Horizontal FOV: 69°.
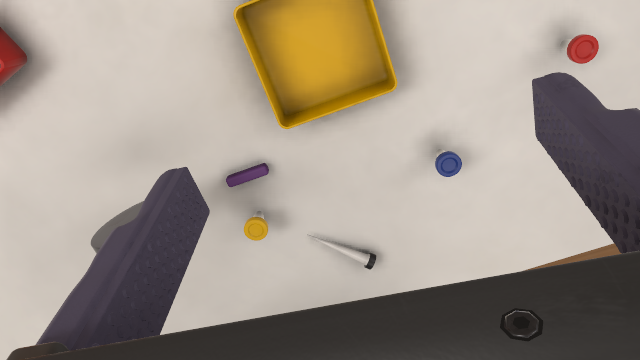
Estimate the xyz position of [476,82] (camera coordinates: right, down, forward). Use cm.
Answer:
(18.8, -11.7, 56.3)

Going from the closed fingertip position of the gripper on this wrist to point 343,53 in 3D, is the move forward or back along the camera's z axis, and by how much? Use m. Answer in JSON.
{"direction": "forward", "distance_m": 0.392}

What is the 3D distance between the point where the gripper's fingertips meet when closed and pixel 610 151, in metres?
0.073

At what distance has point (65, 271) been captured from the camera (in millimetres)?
661

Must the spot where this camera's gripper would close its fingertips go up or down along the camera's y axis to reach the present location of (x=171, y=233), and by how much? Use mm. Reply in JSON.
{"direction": "down", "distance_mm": 25}

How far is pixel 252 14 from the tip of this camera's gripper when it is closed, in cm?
42.2

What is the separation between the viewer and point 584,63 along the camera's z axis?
0.556 metres

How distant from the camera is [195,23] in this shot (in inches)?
20.89

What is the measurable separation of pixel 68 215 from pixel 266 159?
279mm

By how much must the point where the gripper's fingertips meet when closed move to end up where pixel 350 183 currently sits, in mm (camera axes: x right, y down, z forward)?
(29, 14, 462)

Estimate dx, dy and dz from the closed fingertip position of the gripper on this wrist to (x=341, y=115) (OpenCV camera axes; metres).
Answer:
(0.015, -0.070, 0.425)

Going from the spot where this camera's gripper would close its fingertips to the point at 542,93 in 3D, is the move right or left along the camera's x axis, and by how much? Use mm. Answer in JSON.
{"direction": "right", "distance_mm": 50}

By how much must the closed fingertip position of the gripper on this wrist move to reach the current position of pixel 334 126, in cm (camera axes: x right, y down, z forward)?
(0.7, -5.7, 43.0)

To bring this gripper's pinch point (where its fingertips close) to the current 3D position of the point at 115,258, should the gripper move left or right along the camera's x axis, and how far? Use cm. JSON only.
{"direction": "left", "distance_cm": 6.4}

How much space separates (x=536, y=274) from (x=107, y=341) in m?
0.088

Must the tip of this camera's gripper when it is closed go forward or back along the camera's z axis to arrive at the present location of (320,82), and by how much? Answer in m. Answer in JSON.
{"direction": "forward", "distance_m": 0.405}

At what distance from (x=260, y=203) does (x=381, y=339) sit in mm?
570

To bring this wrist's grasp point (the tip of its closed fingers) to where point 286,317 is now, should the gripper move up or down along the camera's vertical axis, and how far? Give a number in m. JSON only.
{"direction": "down", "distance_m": 0.029}

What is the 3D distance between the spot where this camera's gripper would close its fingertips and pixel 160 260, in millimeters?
67

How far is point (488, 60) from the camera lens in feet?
1.813
